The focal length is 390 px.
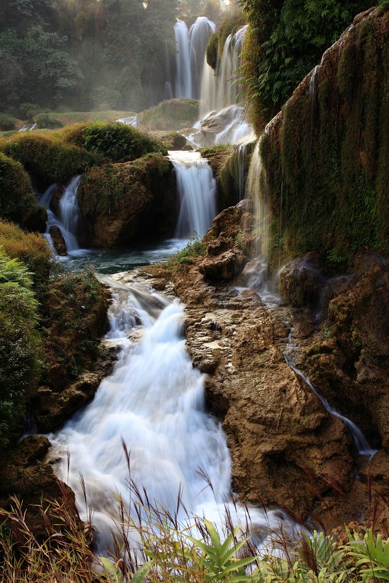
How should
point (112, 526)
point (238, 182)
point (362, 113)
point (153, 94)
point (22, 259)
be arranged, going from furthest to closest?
point (153, 94), point (238, 182), point (22, 259), point (362, 113), point (112, 526)

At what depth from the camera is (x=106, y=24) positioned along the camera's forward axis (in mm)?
36406

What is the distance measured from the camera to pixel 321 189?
6.81m

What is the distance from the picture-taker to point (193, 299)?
8398 millimetres

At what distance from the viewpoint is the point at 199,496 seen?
507 cm

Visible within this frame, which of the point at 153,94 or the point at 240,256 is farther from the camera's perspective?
the point at 153,94

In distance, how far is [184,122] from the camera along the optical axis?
28.2 meters

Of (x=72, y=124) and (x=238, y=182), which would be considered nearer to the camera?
(x=238, y=182)

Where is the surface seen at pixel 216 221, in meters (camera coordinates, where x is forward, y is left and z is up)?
(10.20, -0.57, 1.86)

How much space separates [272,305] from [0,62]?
35237 mm

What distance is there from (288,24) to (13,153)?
10.4 m

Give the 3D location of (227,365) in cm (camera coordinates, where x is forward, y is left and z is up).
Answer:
(637, -54, -122)

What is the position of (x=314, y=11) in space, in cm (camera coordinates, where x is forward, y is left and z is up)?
(822, -257, 598)

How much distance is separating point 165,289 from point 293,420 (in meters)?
4.98

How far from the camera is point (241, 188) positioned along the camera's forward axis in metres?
12.4

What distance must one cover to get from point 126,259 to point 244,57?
6.77 meters

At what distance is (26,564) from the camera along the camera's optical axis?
3.48 meters

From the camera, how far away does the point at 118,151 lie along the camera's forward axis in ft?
50.4

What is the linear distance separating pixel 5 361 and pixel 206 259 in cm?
509

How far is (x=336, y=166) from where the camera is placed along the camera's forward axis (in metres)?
6.49

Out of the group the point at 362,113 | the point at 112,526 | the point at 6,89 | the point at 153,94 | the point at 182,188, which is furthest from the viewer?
the point at 153,94

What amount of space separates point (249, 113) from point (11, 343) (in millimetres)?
8466

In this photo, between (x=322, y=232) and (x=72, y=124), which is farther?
(x=72, y=124)
